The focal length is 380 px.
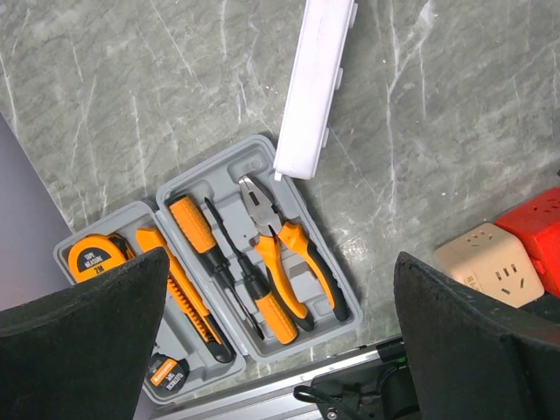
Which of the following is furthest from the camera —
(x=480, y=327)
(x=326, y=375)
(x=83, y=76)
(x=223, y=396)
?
(x=223, y=396)

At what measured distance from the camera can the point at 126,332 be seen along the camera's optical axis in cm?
11.2

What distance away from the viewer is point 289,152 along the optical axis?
0.26 m

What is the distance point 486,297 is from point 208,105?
0.30 m

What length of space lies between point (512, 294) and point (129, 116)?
365mm

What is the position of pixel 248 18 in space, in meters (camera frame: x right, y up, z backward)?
(-0.026, 0.162, -0.321)

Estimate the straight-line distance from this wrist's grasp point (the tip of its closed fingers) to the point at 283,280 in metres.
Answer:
0.21

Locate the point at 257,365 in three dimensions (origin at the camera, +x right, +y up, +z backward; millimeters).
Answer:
(-24, -167, -406)

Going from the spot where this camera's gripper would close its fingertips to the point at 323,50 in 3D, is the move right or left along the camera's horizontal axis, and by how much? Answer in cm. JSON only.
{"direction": "right", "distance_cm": 2.8}

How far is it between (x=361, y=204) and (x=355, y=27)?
0.15 m

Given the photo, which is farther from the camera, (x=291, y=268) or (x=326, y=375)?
(x=326, y=375)

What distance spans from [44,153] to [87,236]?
96 mm

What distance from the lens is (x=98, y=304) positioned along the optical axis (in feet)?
0.32

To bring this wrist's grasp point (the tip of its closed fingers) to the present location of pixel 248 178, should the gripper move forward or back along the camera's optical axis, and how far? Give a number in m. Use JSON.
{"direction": "forward", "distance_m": 0.184}

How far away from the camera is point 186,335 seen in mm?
399

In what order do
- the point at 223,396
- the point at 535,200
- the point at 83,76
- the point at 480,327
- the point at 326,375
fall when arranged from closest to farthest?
the point at 480,327 < the point at 535,200 < the point at 83,76 < the point at 326,375 < the point at 223,396

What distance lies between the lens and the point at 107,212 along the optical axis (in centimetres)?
38.8

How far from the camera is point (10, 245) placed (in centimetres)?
37.2

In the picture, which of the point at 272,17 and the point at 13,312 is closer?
the point at 13,312

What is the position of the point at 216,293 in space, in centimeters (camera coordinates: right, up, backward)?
(-6.0, -8.0, -36.4)

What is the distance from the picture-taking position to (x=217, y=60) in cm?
33.4

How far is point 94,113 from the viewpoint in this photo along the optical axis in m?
0.36

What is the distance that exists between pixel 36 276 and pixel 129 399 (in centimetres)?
33.4

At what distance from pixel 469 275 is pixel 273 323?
18.0 centimetres

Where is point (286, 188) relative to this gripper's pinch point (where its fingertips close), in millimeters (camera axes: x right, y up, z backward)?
(6, 37, -179)

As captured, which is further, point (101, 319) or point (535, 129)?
point (535, 129)

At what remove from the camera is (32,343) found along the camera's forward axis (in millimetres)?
73
